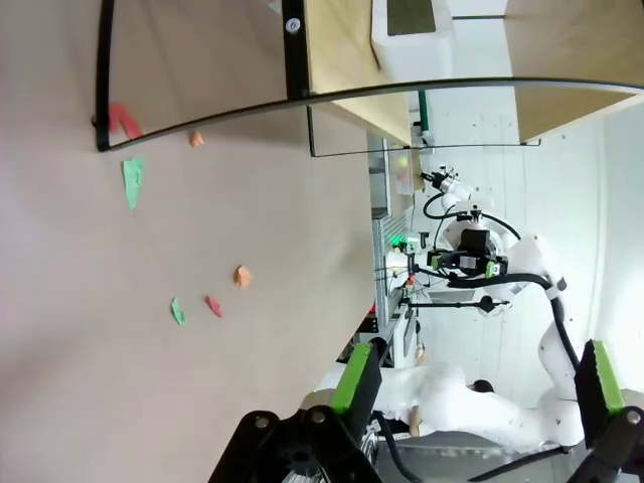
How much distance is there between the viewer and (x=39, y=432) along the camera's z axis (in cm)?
18.3

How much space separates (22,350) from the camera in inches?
7.26

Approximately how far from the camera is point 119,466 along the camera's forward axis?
276 mm

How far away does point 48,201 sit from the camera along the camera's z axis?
0.224 m

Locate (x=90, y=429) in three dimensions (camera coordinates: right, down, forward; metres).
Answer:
(-0.210, 0.148, 0.247)

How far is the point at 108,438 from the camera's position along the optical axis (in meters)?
0.271

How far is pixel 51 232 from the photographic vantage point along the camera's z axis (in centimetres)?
22.9

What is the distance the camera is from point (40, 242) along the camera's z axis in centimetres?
21.5

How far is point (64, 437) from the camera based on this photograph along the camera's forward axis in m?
0.211

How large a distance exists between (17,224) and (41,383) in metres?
0.118

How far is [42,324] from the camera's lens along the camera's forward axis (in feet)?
0.693

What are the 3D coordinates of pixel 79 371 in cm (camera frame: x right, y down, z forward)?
(-21.4, 9.5, 25.0)

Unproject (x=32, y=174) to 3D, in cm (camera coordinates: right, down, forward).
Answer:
(-22.2, -6.4, 20.2)
